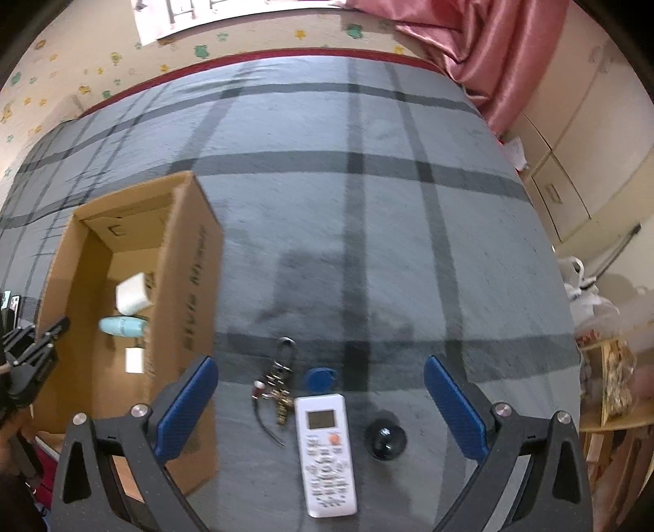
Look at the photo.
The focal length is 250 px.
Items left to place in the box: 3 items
The point at (465, 471) is less than 9.3 cm from camera, true? Yes or no? no
i need the depth for the point at (157, 435)
Answer in cm. 5.6
Where along the depth axis is the point at (269, 275), counting from the camera in cm? 28.7
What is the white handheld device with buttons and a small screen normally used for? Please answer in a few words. Controlling an appliance remotely
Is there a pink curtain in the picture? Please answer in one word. Yes
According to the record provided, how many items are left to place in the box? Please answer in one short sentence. There are 3 items left to place in the box.
Tell me which of the bed near (368, 205) and the remote near (325, 448) sits nearer to the lens. remote
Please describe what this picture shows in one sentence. A bed with a grey checked cover holds an open cardboard box containing a few small items, with a white remote control, a bunch of keys and small round objects beside it, while dark gripper jaws with blue pads extend into view.
